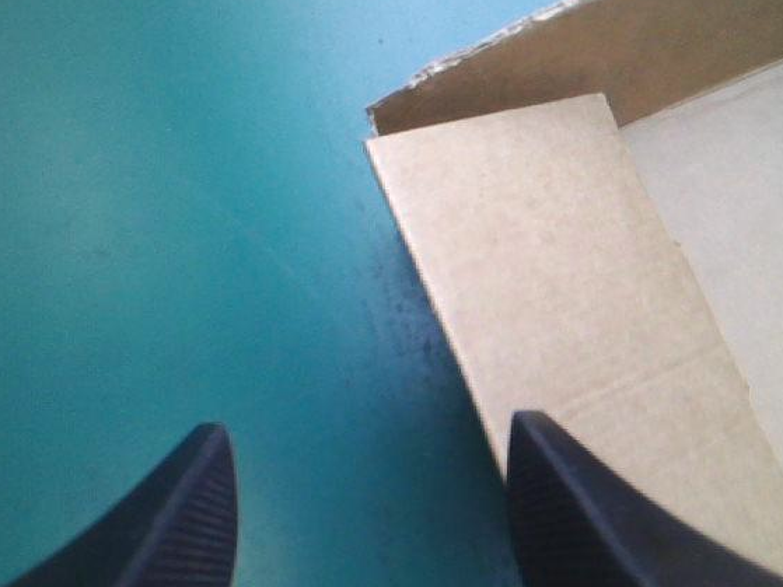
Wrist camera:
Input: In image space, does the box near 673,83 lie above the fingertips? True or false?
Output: true
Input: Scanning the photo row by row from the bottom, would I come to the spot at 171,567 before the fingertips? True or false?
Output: true
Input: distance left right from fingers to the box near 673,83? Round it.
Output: 12 centimetres right
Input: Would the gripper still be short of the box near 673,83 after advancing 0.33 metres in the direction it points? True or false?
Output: false
